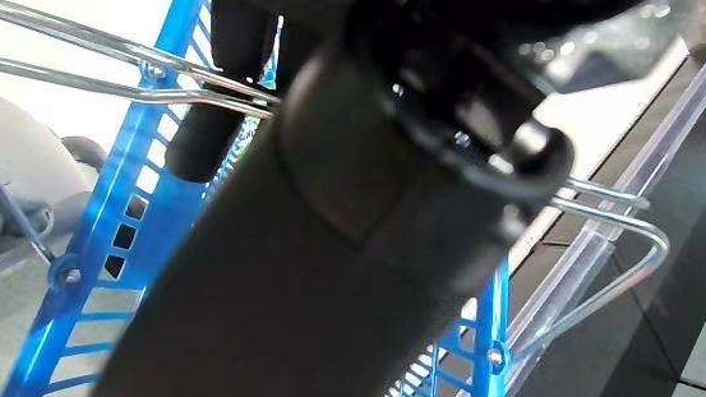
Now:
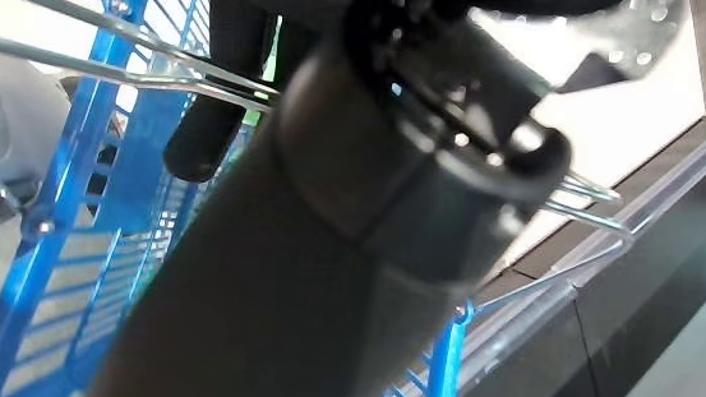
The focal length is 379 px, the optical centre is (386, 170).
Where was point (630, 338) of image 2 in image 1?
[680, 285]
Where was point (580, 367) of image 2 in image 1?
[637, 325]
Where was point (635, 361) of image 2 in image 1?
[692, 308]
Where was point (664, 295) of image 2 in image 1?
[701, 234]
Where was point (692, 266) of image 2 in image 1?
out of view
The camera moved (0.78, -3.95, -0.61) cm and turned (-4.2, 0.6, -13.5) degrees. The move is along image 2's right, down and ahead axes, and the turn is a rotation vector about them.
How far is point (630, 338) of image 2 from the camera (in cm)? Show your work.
Same point in image 1: (680, 285)
Lens distortion: small
With the camera's turn undone = (680, 285) rotated by (4.2, -0.6, 13.5) degrees = (636, 317)
Disparity in y = 317 - 338 = -21 px
Pixels from centre = 317 - 170 = 147 px
Depth = (focal length · move down - pixels from centre · move ahead) / disparity = (379 · (-3.95) - 147 · (-0.61)) / (-21) = (-1497.05 - (-89.67)) / (-21) = -1407.38 / (-21) = 67.0 cm
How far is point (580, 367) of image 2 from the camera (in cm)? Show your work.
Same point in image 1: (637, 325)
Lens distortion: small
With the camera's turn undone = (637, 325) rotated by (4.2, -0.6, 13.5) degrees = (585, 344)
Disparity in y = 344 - 367 = -23 px
Pixels from centre = 344 - 170 = 174 px
Depth = (focal length · move down - pixels from centre · move ahead) / disparity = (379 · (-3.95) - 174 · (-0.61)) / (-23) = (-1497.05 - (-106.14)) / (-23) = -1390.91 / (-23) = 60.5 cm
